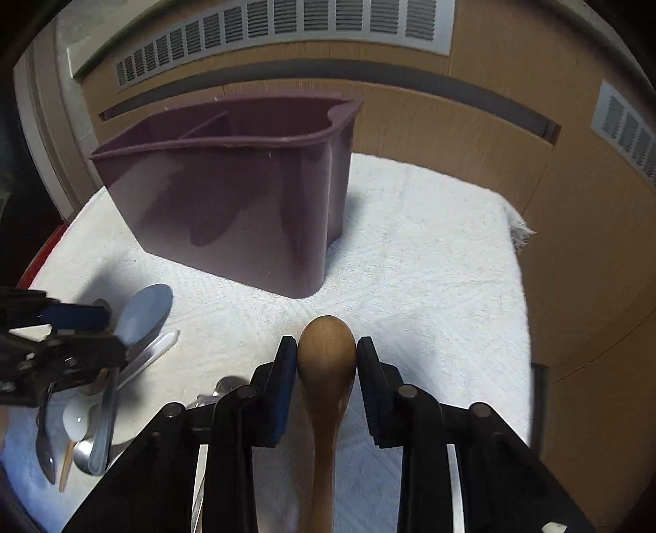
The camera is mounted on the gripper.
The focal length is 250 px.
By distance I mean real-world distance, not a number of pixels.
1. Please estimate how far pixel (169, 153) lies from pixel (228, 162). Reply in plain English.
Close to 3.5cm.
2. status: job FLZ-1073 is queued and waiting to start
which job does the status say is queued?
the queued job is FLZ-1073.
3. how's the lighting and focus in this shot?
decent light, mostly clear, dark corners
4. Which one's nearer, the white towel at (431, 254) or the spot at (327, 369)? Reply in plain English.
The spot at (327, 369), I think.
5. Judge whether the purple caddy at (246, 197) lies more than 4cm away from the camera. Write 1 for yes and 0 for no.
1
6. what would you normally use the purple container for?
it's normally used for holding or organizing small items such as utensils.
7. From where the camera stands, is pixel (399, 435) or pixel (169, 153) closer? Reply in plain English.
Pretty sure it's pixel (399, 435).
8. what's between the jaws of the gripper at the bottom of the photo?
it has a wooden spoon between its black jaws.
